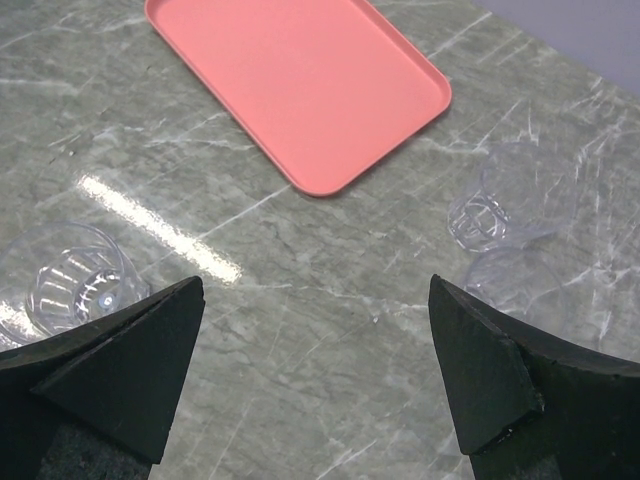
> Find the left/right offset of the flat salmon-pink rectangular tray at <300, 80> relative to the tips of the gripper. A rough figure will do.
Left by 1 in
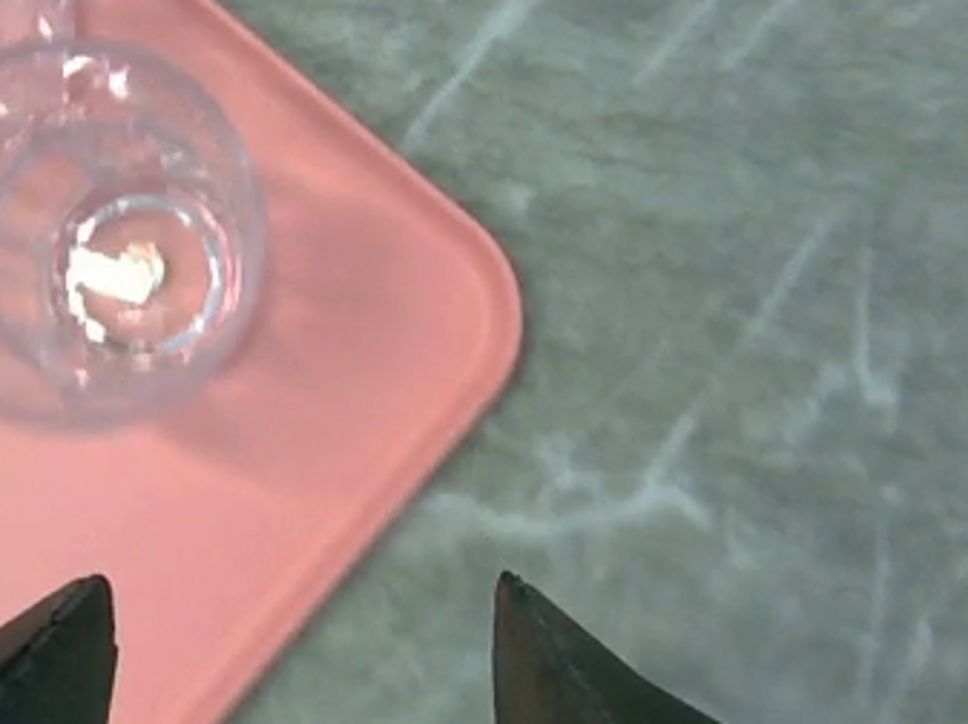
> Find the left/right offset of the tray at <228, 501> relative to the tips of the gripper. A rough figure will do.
Left by 1 in
